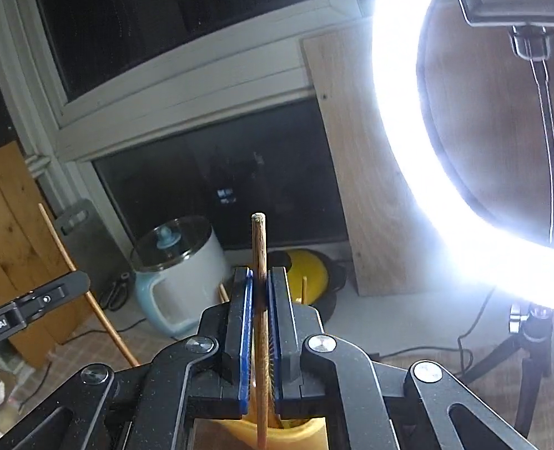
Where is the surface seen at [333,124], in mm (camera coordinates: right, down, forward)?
(79, -135, 448)

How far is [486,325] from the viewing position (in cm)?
41.3

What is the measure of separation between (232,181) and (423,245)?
1.251 ft

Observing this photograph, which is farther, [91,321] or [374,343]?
[91,321]

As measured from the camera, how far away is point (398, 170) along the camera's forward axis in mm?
447

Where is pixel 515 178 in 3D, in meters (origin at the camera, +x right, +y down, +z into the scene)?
(0.334, -0.055, 0.389)

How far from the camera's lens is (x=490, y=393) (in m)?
0.32

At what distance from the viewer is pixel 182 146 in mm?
658

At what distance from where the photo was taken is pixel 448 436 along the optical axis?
52 mm

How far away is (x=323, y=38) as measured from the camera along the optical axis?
0.40 meters

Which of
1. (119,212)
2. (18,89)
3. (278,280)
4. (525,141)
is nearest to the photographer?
(278,280)

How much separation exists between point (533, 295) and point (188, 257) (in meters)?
0.49

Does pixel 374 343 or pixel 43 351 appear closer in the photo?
pixel 374 343

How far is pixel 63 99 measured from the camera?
622 millimetres

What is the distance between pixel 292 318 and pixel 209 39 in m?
0.49

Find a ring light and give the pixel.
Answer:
(538, 86)

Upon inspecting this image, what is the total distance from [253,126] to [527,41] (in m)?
0.51

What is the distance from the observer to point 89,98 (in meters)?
0.59
